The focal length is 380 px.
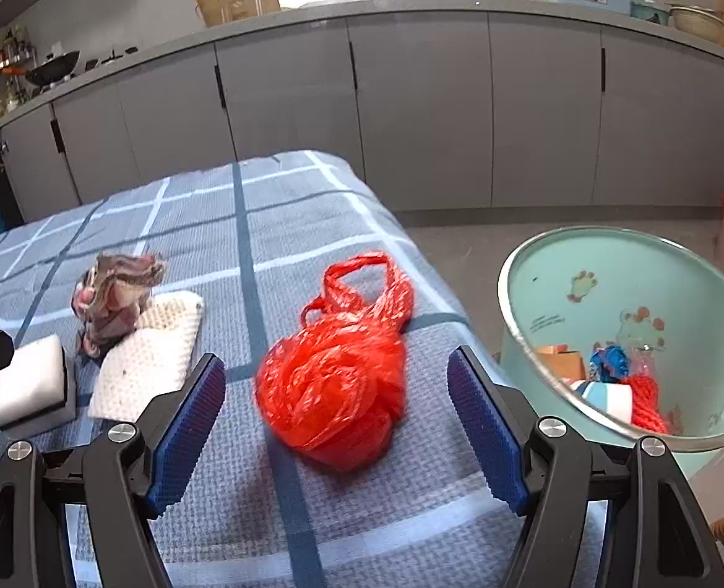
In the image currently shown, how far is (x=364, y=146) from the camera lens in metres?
1.133

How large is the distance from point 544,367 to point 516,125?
1.119m

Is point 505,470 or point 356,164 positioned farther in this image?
point 356,164

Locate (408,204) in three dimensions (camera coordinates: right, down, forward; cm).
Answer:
(15.7, -29.6, 125.2)

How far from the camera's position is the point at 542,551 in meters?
0.046

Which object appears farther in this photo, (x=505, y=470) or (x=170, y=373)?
(x=170, y=373)

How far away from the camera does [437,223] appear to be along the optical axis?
1291mm

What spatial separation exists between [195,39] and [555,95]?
115.9 cm

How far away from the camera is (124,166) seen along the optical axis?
1.190 meters

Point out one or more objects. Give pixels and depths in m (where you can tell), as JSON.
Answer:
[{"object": "red plastic bag", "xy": [338, 378], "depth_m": 0.117}, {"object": "green basin", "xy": [709, 297]}]

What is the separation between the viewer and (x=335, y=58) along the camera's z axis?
96.6 centimetres

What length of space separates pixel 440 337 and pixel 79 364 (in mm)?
223

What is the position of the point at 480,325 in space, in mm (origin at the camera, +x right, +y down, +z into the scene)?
(297, 82, 927)

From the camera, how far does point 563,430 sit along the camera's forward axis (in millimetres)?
75

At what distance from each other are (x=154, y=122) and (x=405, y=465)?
1.370 metres

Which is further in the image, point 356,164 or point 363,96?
point 356,164

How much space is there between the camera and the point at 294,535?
4.57 inches

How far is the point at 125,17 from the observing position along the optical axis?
1242mm
